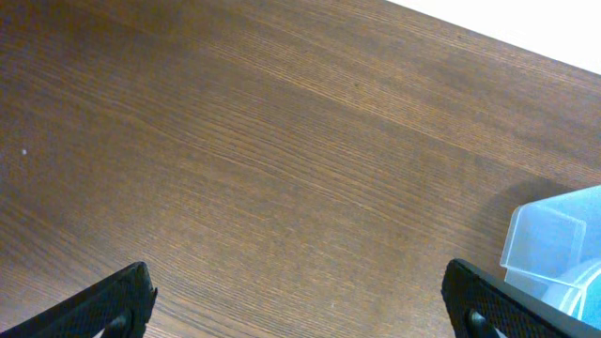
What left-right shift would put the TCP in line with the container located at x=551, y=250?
Close to 25.3 cm to the right.
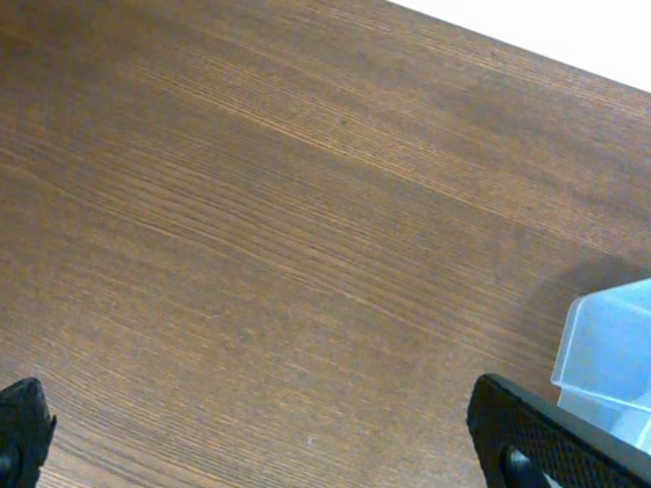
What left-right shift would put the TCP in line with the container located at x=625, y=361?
Close to 25.3 cm to the right.
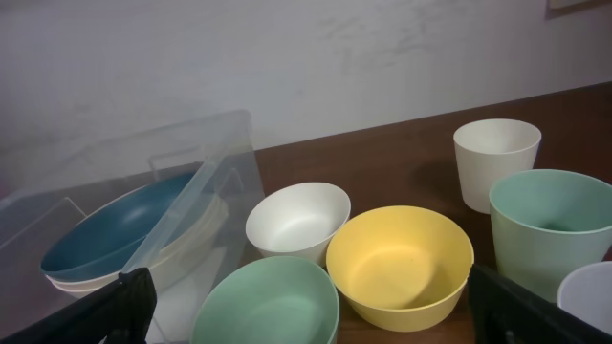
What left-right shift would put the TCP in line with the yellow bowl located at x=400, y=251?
Close to 9.8 cm to the right.
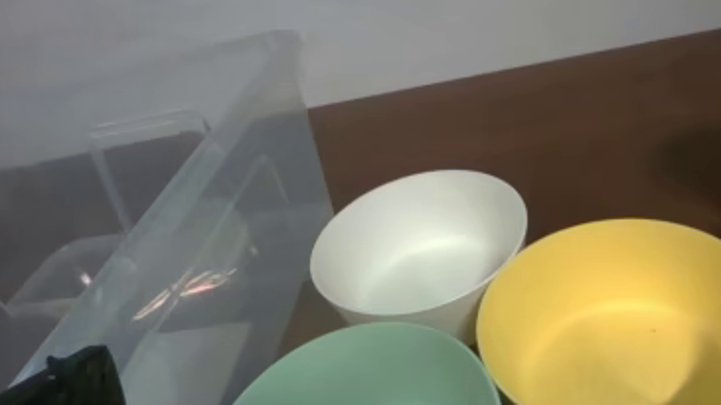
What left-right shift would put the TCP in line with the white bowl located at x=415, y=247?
Close to 1.0 cm to the left.
